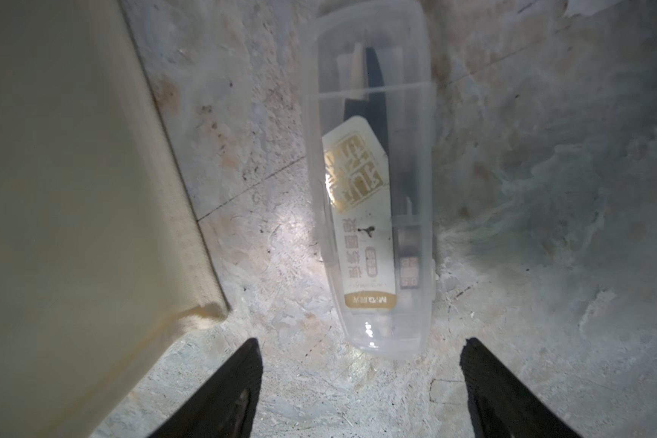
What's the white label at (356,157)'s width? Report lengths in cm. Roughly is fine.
2 centimetres.
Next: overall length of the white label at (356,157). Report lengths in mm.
73 millimetres.
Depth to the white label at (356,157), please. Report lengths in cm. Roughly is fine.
9 centimetres.
